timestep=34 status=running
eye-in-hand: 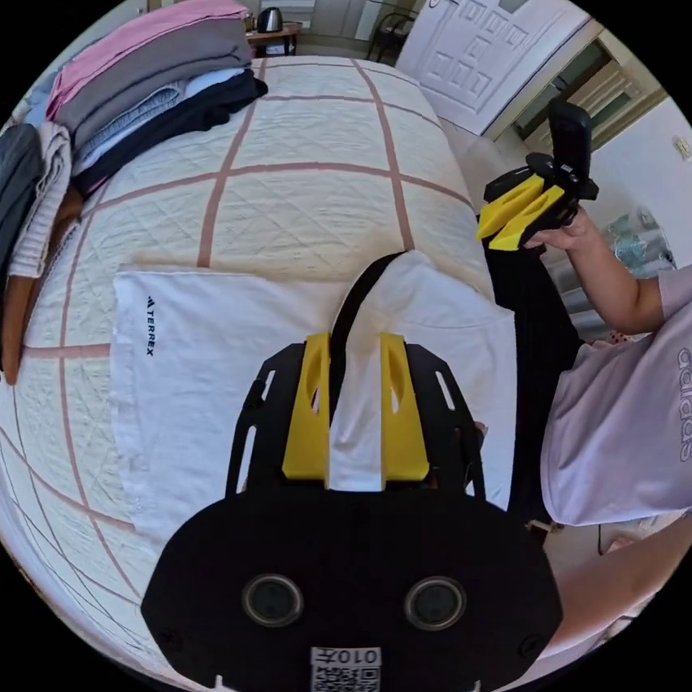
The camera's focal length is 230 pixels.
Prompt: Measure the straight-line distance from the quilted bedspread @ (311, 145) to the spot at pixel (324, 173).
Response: 2.0 inches

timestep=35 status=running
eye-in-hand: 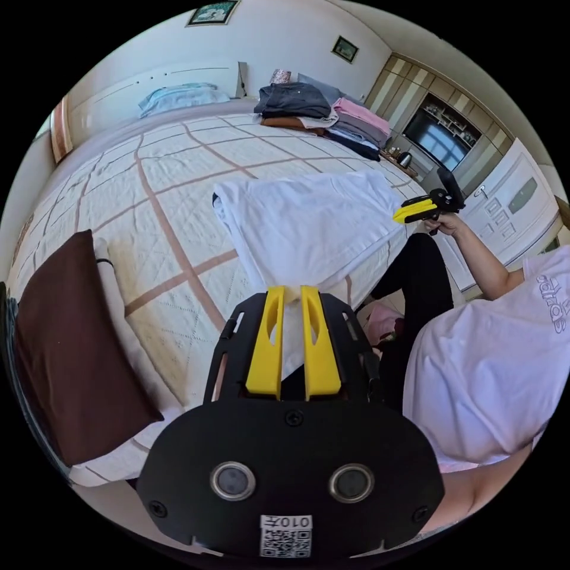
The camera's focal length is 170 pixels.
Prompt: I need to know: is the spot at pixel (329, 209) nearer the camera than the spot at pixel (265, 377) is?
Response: No

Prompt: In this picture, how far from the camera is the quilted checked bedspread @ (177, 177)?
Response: 8.7 inches

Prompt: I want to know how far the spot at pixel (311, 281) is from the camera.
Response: 7.9 inches

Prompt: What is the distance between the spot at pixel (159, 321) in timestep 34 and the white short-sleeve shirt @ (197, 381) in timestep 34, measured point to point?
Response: 2.4 inches

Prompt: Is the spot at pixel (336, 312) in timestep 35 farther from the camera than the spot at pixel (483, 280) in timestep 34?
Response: No

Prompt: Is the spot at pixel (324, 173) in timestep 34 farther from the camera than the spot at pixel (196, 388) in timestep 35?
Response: Yes

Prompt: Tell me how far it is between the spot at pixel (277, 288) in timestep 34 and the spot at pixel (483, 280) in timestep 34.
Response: 8.6 inches

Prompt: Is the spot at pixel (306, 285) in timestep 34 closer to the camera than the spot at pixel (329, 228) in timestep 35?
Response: Yes

